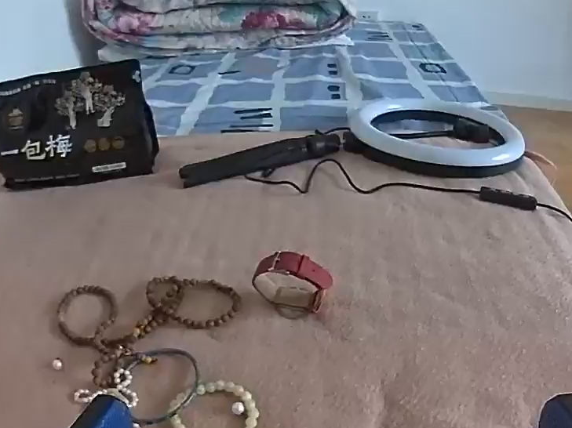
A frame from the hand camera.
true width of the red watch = 6.1 cm.
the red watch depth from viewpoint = 40.4 cm.
